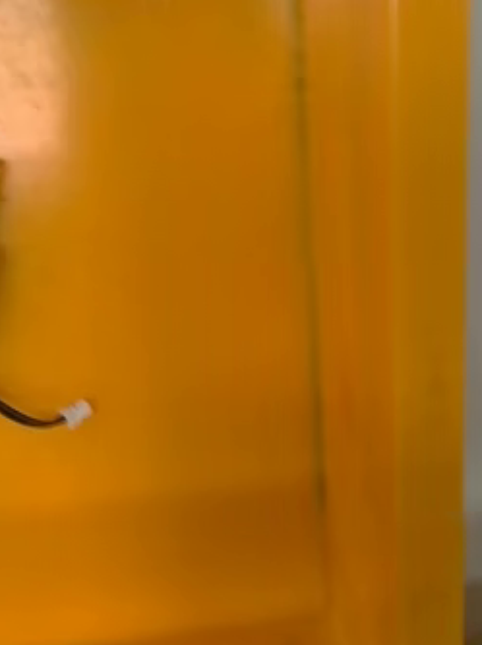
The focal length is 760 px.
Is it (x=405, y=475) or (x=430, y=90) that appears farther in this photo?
(x=405, y=475)

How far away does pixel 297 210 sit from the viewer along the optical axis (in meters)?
0.218

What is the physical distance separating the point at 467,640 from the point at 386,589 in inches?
3.95

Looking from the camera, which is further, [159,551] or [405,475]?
[159,551]

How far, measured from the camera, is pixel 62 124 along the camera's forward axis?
8.07 inches

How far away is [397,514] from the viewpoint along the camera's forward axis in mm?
174

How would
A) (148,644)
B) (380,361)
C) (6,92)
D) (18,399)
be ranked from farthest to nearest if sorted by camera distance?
1. (148,644)
2. (18,399)
3. (6,92)
4. (380,361)

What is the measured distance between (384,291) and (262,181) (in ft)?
0.217

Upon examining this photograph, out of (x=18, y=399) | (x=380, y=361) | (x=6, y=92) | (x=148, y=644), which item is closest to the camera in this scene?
(x=380, y=361)

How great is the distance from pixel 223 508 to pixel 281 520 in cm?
2.0

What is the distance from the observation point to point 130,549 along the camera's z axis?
242 mm

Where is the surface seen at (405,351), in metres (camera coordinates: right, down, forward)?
(0.035, 0.006, 0.163)

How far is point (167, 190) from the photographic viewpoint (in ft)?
0.698

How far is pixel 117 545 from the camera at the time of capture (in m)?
0.241

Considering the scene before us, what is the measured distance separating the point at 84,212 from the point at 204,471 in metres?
0.088

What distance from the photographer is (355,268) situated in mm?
184

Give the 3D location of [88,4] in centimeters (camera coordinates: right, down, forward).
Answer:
(-3.9, -8.1, 19.8)

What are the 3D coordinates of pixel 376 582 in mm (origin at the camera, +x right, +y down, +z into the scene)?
(35, 68, 196)

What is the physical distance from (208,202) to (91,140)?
3.6 cm

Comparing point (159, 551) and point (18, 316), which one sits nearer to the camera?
point (18, 316)

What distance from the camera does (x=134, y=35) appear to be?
20.1 cm

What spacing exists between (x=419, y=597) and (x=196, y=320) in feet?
0.318

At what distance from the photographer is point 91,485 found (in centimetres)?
23.4
